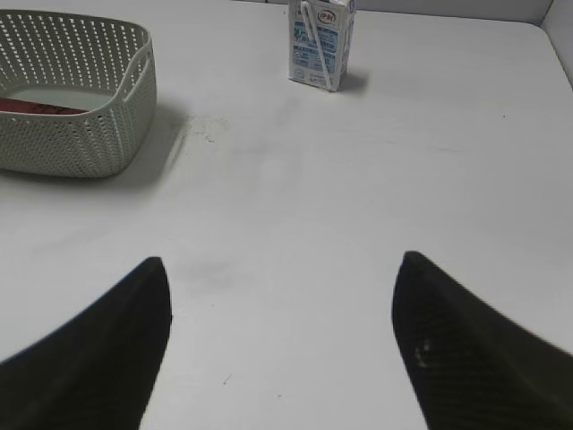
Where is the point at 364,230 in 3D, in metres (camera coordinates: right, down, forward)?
(0.069, 0.029, 0.398)

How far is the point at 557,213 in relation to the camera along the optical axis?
0.417m

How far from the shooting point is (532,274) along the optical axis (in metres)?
0.375

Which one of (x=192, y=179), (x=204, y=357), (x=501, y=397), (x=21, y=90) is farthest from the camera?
(x=21, y=90)

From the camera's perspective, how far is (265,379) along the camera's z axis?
31.5 centimetres

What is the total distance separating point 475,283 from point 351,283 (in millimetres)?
104

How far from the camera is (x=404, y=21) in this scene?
2.072 feet

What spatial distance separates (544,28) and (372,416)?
0.602 meters

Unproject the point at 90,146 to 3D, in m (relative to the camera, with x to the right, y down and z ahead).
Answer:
(-0.169, -0.045, 0.379)

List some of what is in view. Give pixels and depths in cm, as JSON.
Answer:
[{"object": "basket", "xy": [72, 94], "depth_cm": 50.5}, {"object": "red can", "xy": [31, 106], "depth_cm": 43.8}]

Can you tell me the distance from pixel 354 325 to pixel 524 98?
364 millimetres

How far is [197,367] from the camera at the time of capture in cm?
31.9

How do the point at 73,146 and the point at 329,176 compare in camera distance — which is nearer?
the point at 73,146

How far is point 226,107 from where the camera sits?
1.647 feet

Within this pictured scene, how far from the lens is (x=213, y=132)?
0.477m

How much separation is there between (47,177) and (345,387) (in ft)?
1.100

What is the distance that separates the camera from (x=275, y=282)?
0.363 m

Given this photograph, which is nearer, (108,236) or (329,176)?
(108,236)
